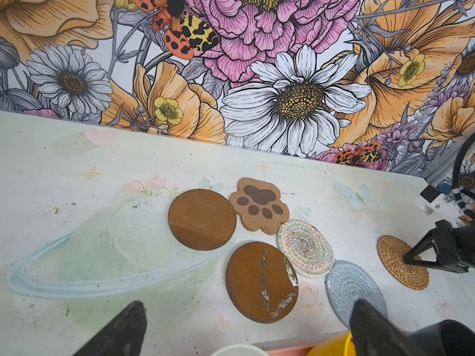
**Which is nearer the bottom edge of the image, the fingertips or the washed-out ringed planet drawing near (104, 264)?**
the fingertips

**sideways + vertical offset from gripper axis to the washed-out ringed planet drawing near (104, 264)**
left 18.1 centimeters, down 12.1 centimeters

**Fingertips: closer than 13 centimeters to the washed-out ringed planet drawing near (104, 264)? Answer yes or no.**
no

